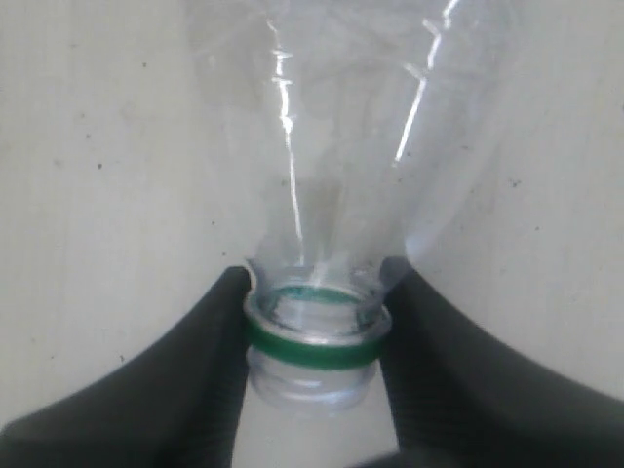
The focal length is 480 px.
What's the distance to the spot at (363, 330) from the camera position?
4.0 inches
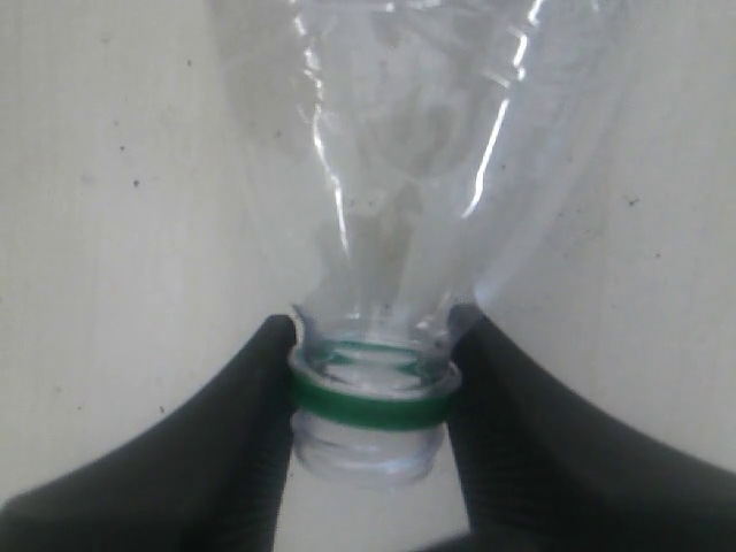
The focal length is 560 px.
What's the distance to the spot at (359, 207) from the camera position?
5.4 inches
